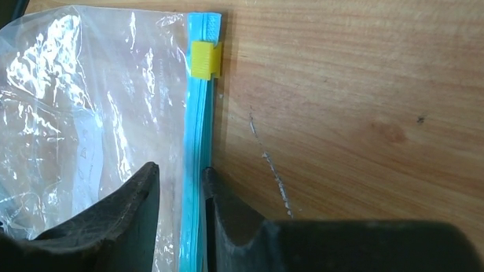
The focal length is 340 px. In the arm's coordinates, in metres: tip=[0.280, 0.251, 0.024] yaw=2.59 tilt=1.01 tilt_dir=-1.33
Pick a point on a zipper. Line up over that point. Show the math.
Zipper: at (197, 132)
Going straight down, the gripper lands at: (188, 168)
Gap right in the image ~ 0.006 m
Gap up in the image ~ 0.018 m
Image right, in the arm's axes = (cos(yaw), sin(yaw)) = (cos(2.59), sin(2.59)) = (-0.852, 0.524)
Image up, in the arm's axes = (-sin(yaw), cos(yaw)) = (-0.524, -0.852)
Move = gap right * image right + gap up * image up = 0.006 * (-0.852, 0.524) + 0.018 * (-0.524, -0.852) = (-0.015, -0.012) m
New position = tip + move = (0.280, 0.251) + (-0.015, -0.012) = (0.265, 0.239) m
Distance to move = sqrt((-0.015)**2 + (-0.012)**2) = 0.019 m
Lined up already (within 0.02 m)? 0.019 < 0.02, so yes
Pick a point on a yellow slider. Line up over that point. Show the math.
Yellow slider: at (206, 60)
Going straight down, the gripper lands at: (188, 168)
Gap right in the image ~ 0.012 m
Gap up in the image ~ 0.049 m
Image right, in the arm's axes = (cos(yaw), sin(yaw)) = (cos(2.59), sin(2.59)) = (-0.852, 0.524)
Image up, in the arm's axes = (-sin(yaw), cos(yaw)) = (-0.524, -0.852)
Move = gap right * image right + gap up * image up = 0.012 * (-0.852, 0.524) + 0.049 * (-0.524, -0.852) = (-0.036, -0.035) m
New position = tip + move = (0.280, 0.251) + (-0.036, -0.035) = (0.244, 0.216) m
Distance to move = sqrt((-0.036)**2 + (-0.035)**2) = 0.050 m
Lined up already (within 0.02 m)? 0.050 >= 0.02, so no
